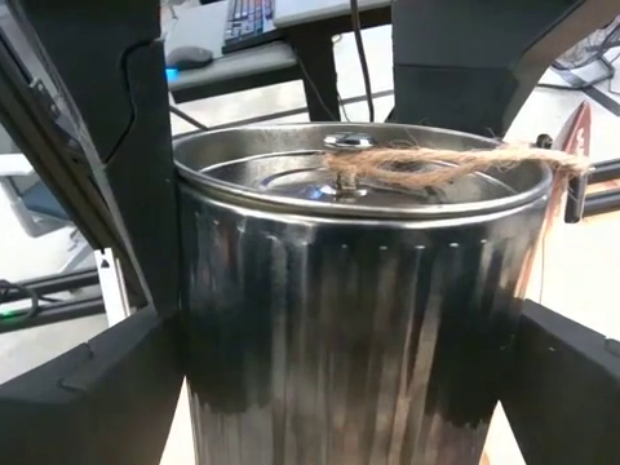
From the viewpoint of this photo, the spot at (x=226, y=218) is 6.5 cm away.
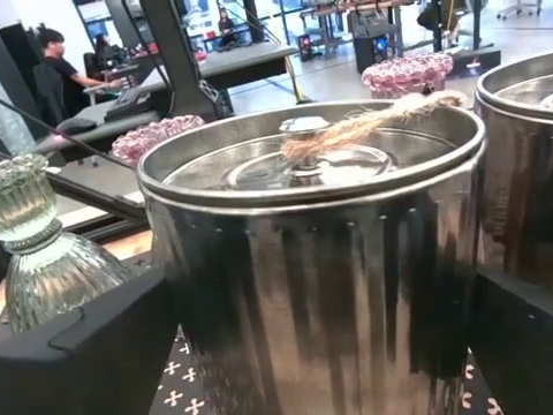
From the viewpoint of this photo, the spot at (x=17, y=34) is 339.6 cm away.
